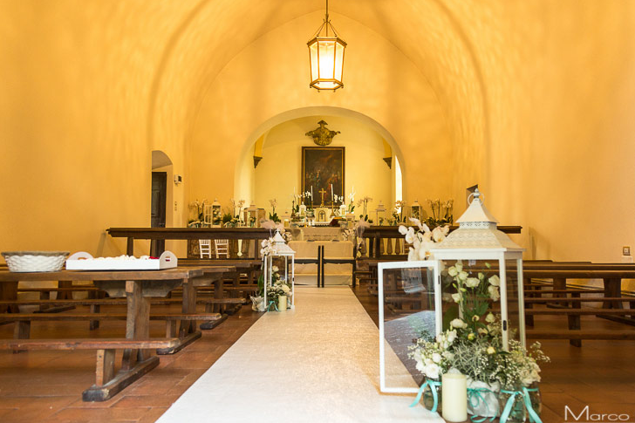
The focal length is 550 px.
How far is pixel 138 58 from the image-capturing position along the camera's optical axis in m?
8.32

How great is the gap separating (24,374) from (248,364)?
4.02 ft

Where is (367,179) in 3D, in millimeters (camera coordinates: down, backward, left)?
(-1031, -17404, -1601)

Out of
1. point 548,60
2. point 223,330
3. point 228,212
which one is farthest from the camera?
point 228,212

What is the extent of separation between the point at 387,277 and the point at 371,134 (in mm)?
15153

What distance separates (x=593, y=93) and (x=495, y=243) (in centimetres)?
450

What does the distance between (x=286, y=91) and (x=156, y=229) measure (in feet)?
17.8

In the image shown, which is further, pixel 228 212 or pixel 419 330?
pixel 228 212

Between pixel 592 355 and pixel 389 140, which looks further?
pixel 389 140

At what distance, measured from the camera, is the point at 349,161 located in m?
17.4

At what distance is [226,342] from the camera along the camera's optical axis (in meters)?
4.09

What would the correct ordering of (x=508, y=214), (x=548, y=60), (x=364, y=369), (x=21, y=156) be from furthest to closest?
(x=508, y=214) → (x=548, y=60) → (x=21, y=156) → (x=364, y=369)

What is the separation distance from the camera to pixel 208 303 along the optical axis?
5096 millimetres

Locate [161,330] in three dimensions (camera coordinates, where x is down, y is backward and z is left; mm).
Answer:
(977, -4597, 1282)

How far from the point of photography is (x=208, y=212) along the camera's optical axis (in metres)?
11.4

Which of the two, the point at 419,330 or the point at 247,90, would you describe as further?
the point at 247,90

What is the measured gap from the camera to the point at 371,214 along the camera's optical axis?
16.1m

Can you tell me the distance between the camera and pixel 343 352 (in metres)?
3.64

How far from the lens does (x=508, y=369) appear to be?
218cm

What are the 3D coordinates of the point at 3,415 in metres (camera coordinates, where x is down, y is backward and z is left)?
(0.86, -2.37, 1.32)

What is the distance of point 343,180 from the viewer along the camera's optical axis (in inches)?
678

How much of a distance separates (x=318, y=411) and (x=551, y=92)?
586cm

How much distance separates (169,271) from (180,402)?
26.1 inches
